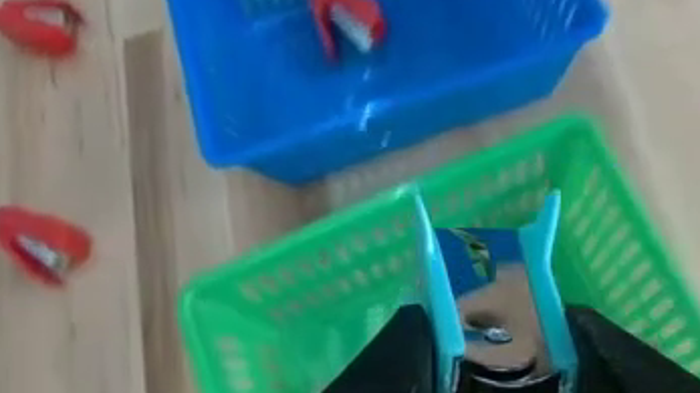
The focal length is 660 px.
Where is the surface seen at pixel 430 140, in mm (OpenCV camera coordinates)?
(37, -25, 286)

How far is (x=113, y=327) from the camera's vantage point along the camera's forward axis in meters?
0.290

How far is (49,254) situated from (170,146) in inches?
2.71

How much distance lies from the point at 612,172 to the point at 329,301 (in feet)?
0.394

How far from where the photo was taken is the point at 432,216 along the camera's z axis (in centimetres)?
23.6

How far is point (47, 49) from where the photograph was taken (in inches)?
13.65

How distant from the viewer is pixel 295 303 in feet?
0.841

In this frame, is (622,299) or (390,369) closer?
(390,369)

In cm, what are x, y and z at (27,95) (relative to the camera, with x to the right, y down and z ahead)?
(-15.5, -4.9, 34.6)

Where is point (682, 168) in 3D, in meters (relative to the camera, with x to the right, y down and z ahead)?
(0.138, -0.012, 0.255)

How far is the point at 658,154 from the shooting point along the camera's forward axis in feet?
0.851

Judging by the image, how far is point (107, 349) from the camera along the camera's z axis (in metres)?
0.287

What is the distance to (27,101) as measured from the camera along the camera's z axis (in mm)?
345

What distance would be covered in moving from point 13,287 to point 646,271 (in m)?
0.266

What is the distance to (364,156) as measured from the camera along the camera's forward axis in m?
0.283

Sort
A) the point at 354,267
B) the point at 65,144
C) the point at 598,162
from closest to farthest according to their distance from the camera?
the point at 598,162 < the point at 354,267 < the point at 65,144

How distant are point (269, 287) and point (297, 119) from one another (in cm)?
9.3

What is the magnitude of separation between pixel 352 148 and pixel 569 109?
97 mm

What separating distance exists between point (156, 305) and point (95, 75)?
0.125 meters

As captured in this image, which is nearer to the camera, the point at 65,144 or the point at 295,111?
the point at 295,111

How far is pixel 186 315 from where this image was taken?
22.1 cm

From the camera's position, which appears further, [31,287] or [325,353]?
[31,287]

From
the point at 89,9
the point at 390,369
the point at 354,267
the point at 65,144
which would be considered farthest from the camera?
the point at 89,9
